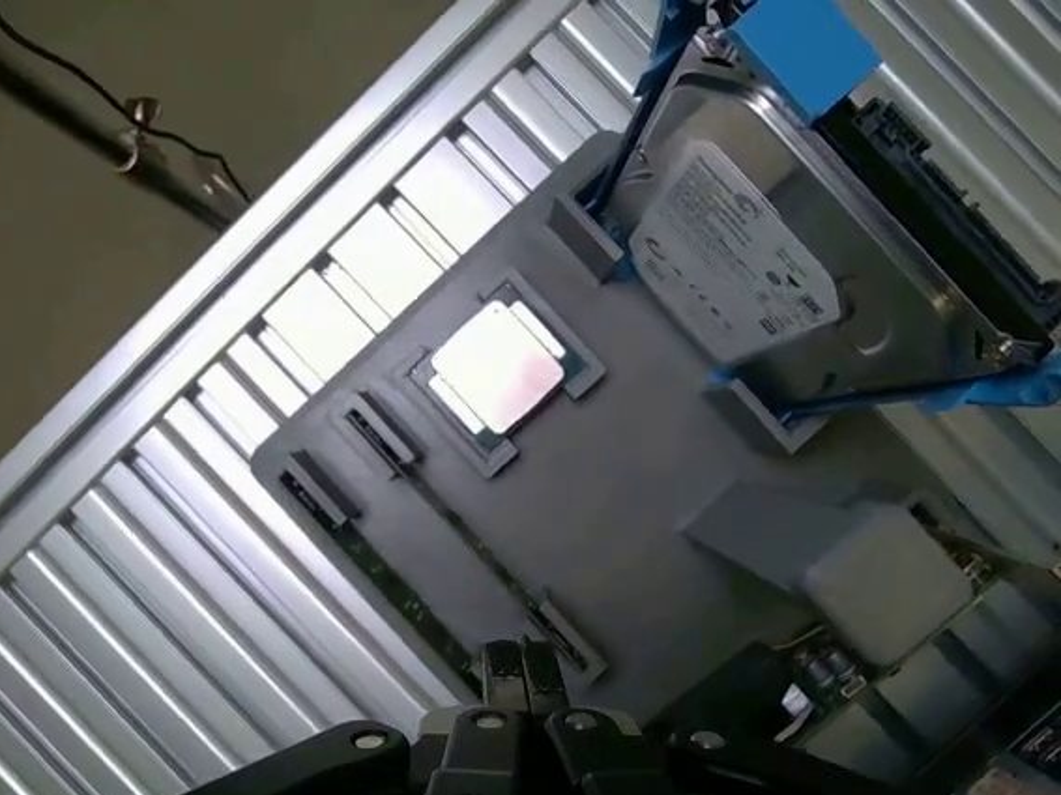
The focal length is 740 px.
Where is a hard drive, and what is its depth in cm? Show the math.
Position in the image: (760, 242)
Edges: (667, 87), (941, 382)
Apparent size = √((941 − 667)² + (382 − 87)²) = 403 px
Physical size ≈ 9.7 cm
Distance from the camera = focal length × physical size ÷ apparent size = 740 × 9.7 ÷ 403 = 17.8 cm
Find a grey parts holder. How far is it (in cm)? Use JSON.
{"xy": [648, 487], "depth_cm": 30.1}
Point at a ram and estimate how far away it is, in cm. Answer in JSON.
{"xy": [420, 573], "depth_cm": 30.7}
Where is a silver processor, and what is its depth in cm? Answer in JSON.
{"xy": [496, 371], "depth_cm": 29.0}
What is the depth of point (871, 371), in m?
0.197
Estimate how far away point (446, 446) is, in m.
0.304
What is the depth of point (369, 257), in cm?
31.1
